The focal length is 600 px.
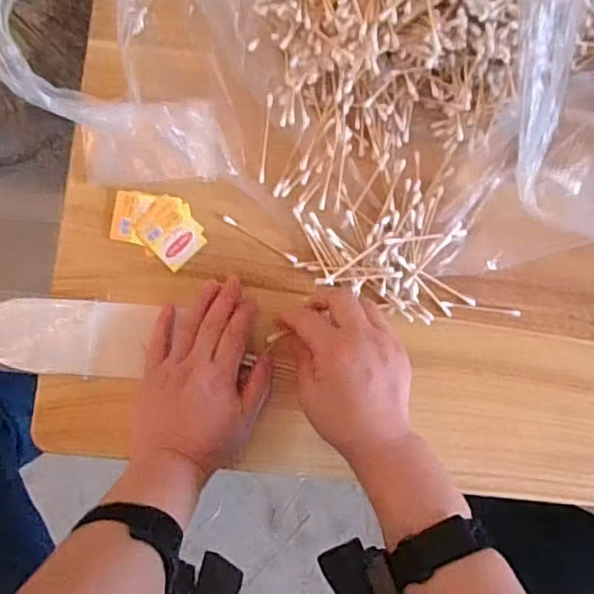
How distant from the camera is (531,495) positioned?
1.712 feet

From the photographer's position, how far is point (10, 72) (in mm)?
394

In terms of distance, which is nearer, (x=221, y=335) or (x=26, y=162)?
(x=221, y=335)

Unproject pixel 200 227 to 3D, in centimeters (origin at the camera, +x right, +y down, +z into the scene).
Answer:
(-8.5, -5.6, 49.9)

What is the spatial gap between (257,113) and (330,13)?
0.092m

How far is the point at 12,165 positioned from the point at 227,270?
61.4 centimetres

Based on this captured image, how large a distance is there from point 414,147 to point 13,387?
0.437 m

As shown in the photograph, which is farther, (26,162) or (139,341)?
(26,162)

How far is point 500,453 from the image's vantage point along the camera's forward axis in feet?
1.718

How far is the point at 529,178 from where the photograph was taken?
0.514 metres

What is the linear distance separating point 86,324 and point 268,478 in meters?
0.589

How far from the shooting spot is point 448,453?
1.703ft

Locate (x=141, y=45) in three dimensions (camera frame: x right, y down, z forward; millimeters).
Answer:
(-128, -200, 483)

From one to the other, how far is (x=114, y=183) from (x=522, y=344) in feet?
1.225

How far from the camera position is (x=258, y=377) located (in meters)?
0.476

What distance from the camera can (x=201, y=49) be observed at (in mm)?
488

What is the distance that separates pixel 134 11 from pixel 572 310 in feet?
1.454

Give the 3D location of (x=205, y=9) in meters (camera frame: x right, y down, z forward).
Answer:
(-0.075, -0.223, 0.477)

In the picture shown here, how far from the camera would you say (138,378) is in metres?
0.471

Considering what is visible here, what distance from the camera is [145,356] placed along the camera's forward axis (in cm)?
47.2
